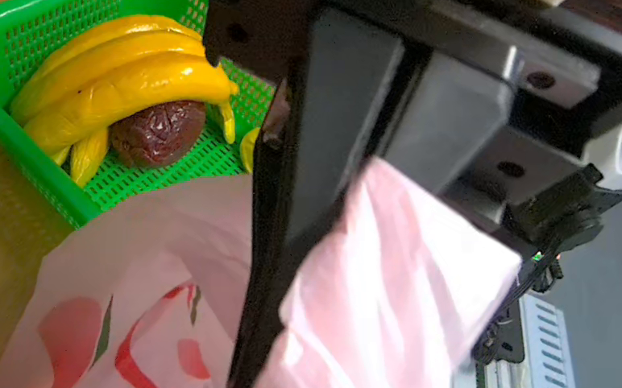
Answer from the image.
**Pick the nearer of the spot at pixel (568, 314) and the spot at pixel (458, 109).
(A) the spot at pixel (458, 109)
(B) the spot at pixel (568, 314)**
(A) the spot at pixel (458, 109)

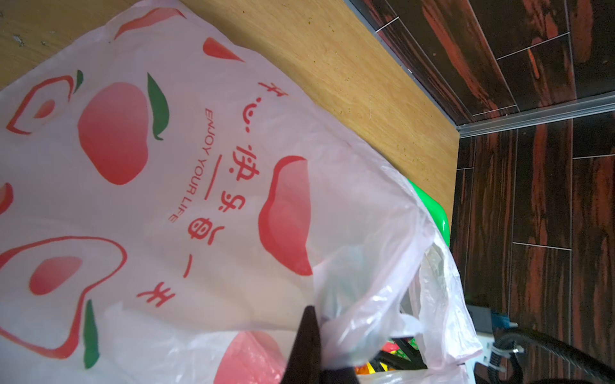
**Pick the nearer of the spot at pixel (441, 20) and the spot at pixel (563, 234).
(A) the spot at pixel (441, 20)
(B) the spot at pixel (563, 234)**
(A) the spot at pixel (441, 20)

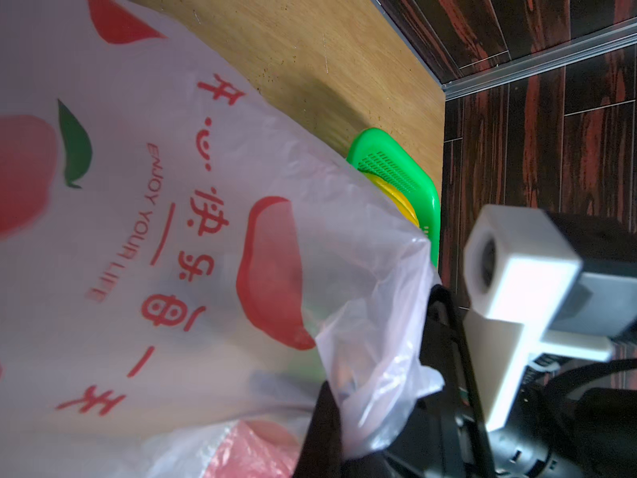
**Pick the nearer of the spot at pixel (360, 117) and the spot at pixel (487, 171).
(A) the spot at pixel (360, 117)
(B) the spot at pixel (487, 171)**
(A) the spot at pixel (360, 117)

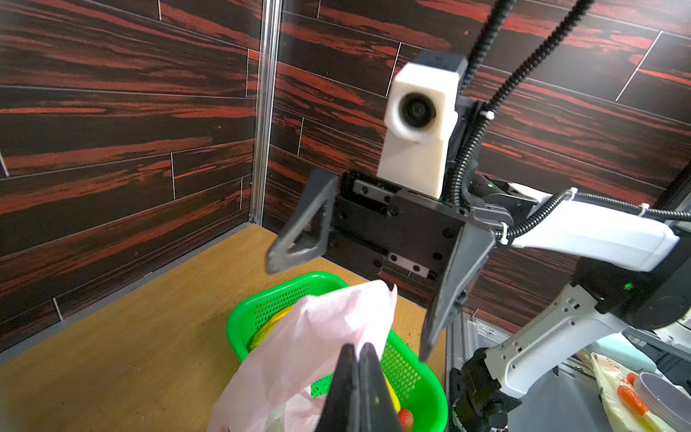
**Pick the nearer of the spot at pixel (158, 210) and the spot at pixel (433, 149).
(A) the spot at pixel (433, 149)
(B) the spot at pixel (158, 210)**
(A) the spot at pixel (433, 149)

